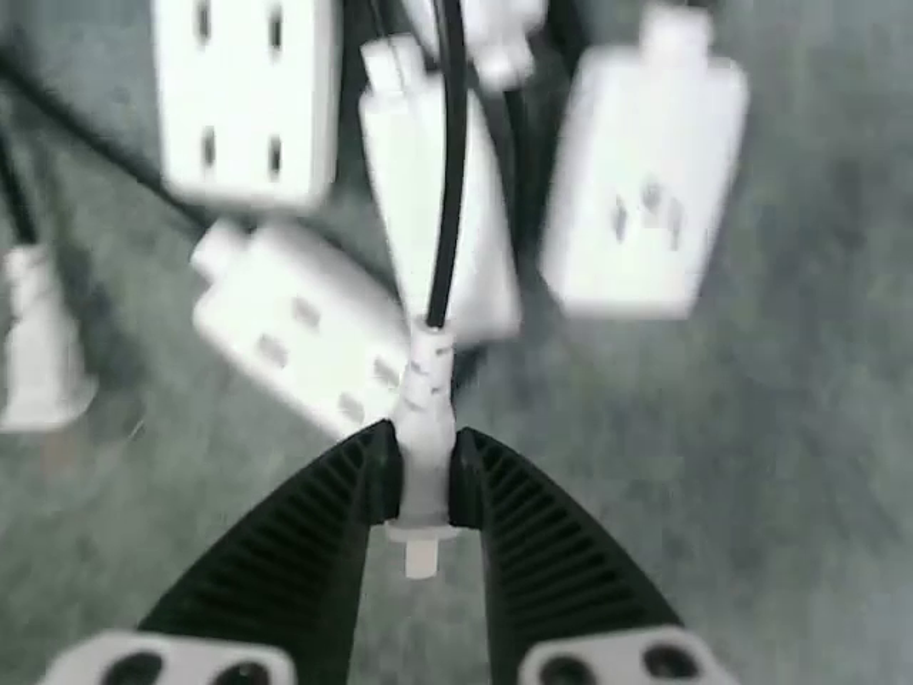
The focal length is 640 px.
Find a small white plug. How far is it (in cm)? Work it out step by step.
Location: (52, 391)
Edge pixels: (47, 430), (53, 264)
Size in the image = √((53 - 47)² + (430 - 264)²) = 166 px
Physical size ≈ 3.7 cm
Distance = focal length · physical size / size in the image = 640 · 3.7 / 166 = 14.3 cm
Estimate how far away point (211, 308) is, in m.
0.14
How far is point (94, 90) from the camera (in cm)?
13.3
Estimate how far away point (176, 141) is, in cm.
12.2
